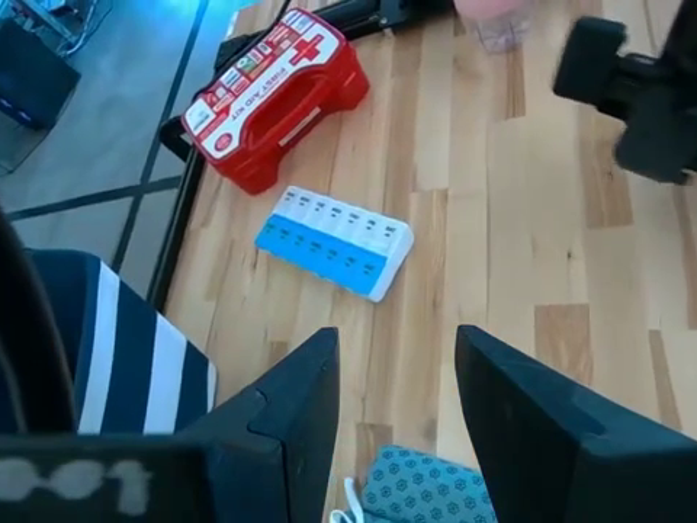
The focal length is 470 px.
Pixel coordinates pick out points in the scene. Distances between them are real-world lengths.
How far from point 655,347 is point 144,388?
431 mm

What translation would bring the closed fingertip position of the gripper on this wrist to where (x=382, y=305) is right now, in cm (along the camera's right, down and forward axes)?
(2.5, 2.8, 40.1)

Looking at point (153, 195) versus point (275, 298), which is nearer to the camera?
point (275, 298)

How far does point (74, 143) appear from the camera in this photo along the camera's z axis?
290.0cm

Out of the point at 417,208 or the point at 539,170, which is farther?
the point at 417,208

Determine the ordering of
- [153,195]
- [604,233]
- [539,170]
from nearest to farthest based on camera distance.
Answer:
[604,233], [539,170], [153,195]

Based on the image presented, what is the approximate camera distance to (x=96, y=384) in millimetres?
337

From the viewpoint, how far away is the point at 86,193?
2590 millimetres

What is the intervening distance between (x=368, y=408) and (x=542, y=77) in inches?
16.60

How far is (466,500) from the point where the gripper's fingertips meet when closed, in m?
0.33

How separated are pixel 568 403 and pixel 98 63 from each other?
389.5cm

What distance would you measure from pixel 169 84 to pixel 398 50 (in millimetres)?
2392

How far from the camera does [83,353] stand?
0.33 m

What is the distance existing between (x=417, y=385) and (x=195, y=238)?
41.2cm

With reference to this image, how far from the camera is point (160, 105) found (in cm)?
263.1

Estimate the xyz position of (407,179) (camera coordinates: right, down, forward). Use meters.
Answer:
(0.071, -0.099, 0.568)

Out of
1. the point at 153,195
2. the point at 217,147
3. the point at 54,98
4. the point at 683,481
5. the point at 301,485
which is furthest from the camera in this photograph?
the point at 54,98

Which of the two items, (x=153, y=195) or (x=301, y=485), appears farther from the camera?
(x=153, y=195)

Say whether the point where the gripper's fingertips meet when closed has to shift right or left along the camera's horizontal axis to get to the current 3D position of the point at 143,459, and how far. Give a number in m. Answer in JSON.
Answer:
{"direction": "left", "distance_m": 0.028}

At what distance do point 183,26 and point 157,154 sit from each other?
3.343 ft

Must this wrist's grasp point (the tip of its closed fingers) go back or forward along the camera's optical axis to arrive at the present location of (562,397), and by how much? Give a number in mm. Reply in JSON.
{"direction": "back", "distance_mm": 40}

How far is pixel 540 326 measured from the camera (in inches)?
16.79

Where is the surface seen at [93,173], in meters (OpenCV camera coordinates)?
(-1.424, -0.491, 2.649)

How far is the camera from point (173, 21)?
3.01 metres

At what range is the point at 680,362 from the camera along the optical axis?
36.6 centimetres

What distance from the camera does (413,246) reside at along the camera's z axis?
0.52 meters

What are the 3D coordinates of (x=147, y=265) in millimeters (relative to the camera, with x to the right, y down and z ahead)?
(-884, 16, 2083)
